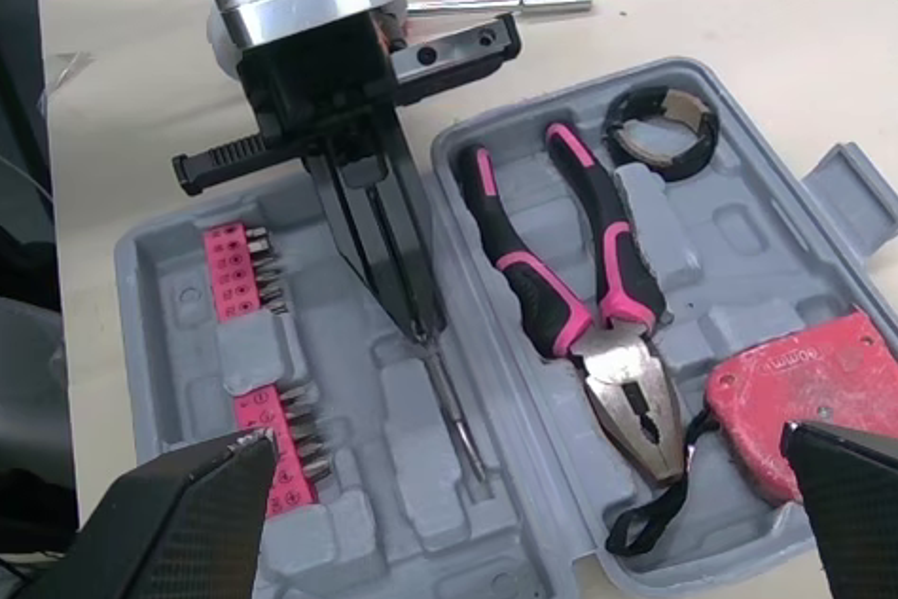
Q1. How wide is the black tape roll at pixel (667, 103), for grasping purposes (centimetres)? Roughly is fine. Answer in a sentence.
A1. The black tape roll at pixel (667, 103) is approximately 4cm in width.

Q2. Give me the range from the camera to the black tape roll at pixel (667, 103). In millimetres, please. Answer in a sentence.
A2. The black tape roll at pixel (667, 103) is at a depth of 303mm.

